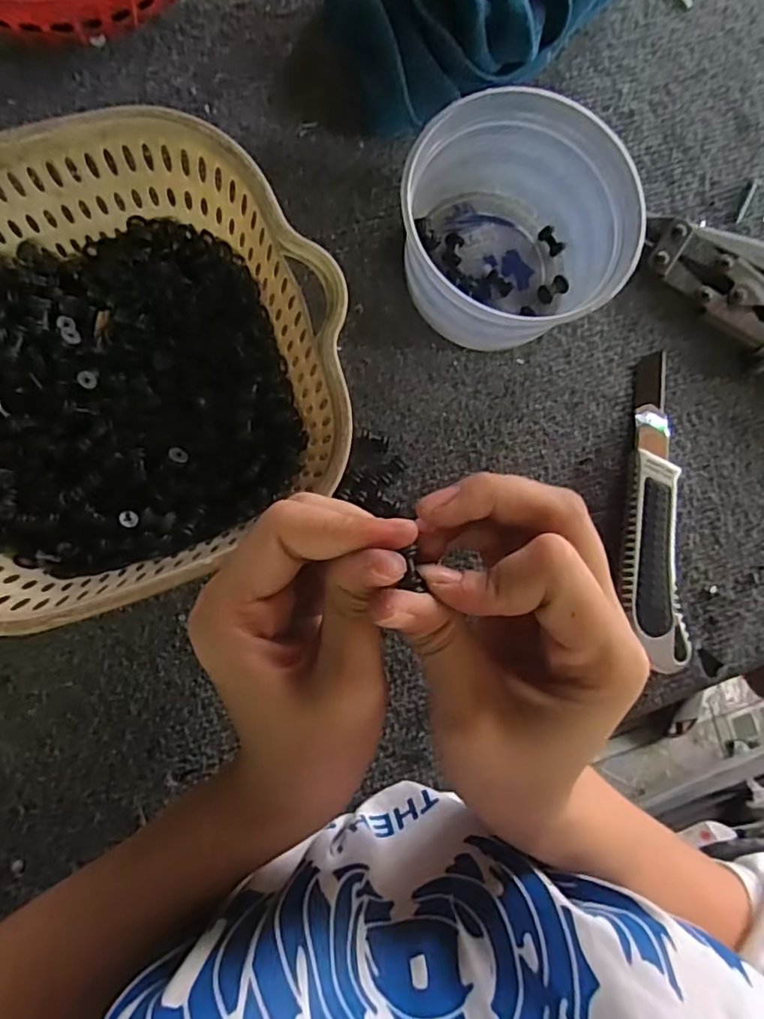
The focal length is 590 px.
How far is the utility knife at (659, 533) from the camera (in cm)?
33.9
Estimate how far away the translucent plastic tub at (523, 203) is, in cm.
31.5
